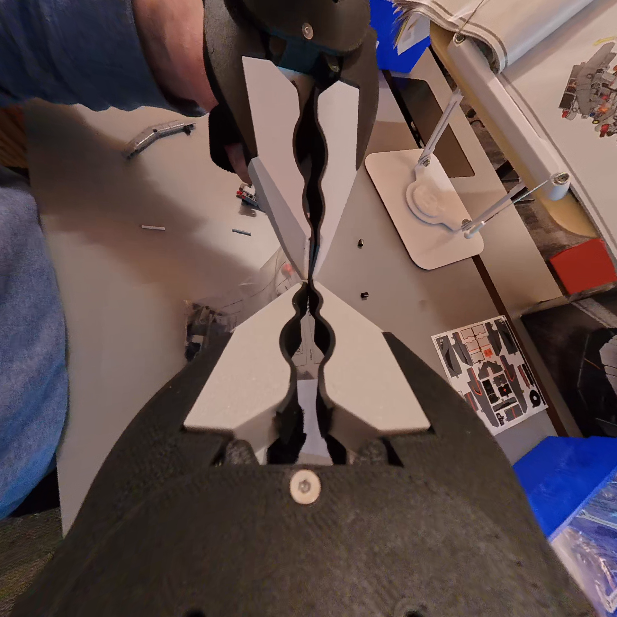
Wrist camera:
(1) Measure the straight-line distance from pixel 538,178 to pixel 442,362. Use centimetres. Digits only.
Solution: 23.7
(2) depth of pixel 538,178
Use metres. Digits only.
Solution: 0.269
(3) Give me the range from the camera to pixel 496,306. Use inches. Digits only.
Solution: 16.8
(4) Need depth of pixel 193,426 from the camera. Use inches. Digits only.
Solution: 2.5
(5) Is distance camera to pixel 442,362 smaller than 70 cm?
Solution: yes
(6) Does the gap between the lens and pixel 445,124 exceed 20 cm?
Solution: yes
